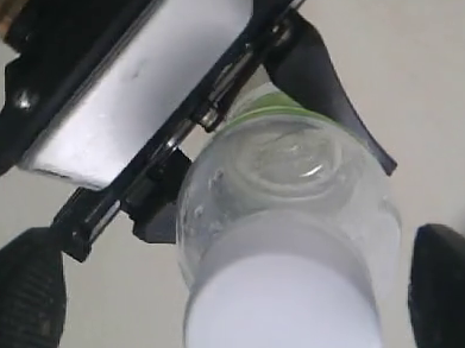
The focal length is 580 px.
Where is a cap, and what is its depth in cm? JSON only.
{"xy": [283, 337], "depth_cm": 11.5}
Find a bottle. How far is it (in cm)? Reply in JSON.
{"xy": [288, 225], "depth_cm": 12.5}
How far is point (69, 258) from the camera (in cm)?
10.8
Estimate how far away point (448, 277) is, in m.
0.10
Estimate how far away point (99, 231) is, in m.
0.24
